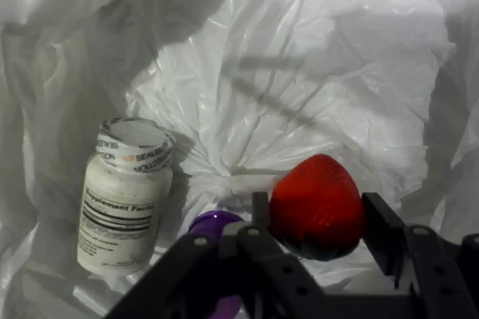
What is the Euclidean distance between the white bottle @ (119, 216) and the red strawberry @ (320, 194) (centimeters)? Roughly is fine. -> 10cm
what length is the white bottle @ (119, 216)
(Unit: centimeters) Roughly is fine. -> 9cm
Quick check: width of the white bottle @ (119, 216) (centimeters)? Roughly is fine. -> 4cm
Depth comparison between the red strawberry @ (320, 194) and the white bottle @ (119, 216): which is farther? -> the white bottle
